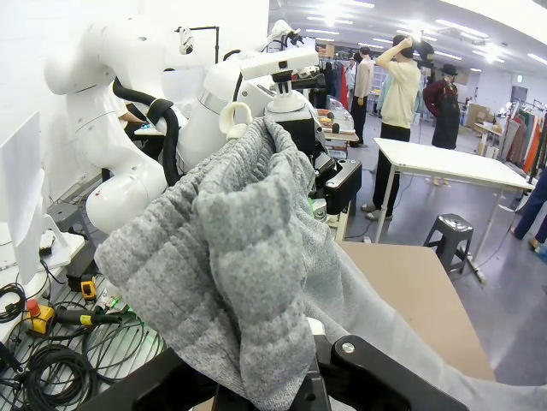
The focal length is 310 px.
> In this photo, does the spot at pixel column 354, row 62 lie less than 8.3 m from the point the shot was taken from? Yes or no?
Yes
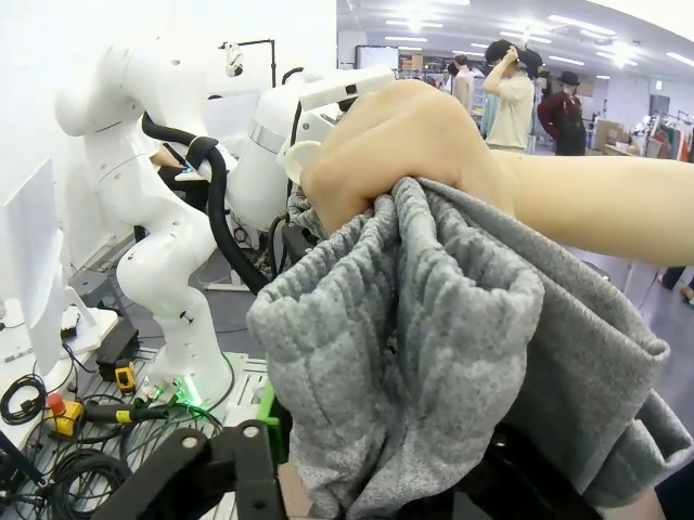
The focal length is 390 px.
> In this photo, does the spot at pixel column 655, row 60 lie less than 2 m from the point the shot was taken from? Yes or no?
No
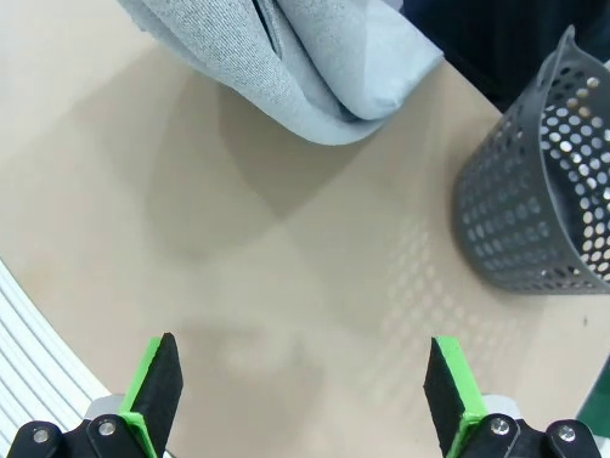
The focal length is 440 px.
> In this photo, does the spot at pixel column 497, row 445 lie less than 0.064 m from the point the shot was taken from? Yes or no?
No
